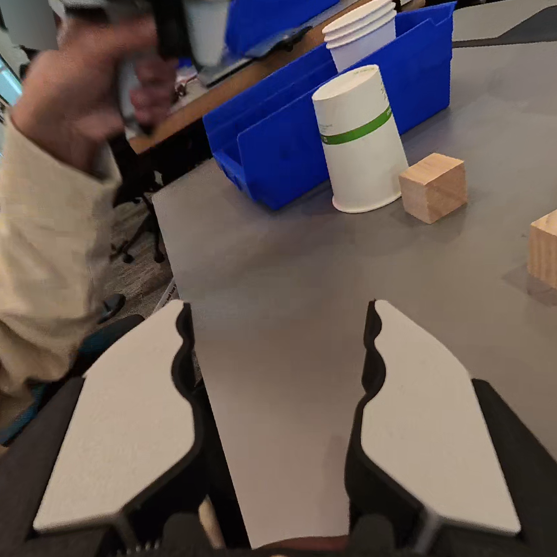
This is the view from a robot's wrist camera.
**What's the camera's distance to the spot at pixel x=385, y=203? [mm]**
383 mm

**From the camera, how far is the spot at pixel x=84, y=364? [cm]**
45.8 cm

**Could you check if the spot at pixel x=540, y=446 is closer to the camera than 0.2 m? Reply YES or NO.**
YES

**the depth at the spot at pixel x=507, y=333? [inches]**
8.5 in

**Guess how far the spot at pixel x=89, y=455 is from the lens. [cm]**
6.6 cm

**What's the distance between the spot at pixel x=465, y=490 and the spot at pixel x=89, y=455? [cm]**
7.0 cm

